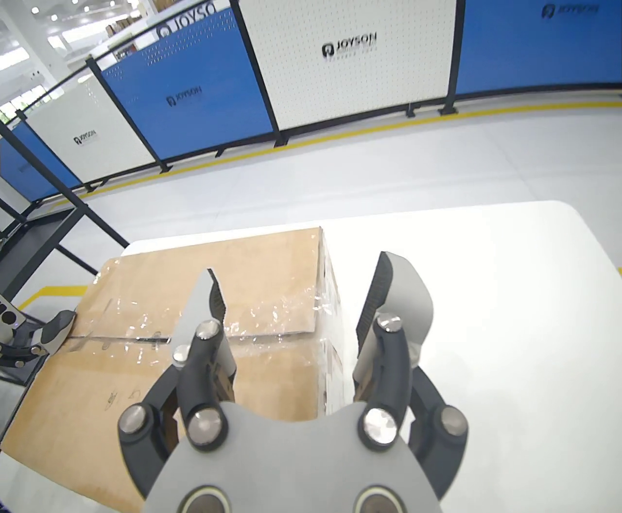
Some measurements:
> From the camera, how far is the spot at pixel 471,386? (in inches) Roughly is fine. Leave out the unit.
10
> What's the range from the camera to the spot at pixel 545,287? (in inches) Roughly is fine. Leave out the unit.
12
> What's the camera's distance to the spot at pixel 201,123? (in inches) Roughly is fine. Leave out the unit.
76
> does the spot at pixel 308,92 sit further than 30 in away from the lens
Yes.
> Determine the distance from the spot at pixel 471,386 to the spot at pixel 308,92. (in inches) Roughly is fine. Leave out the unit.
76
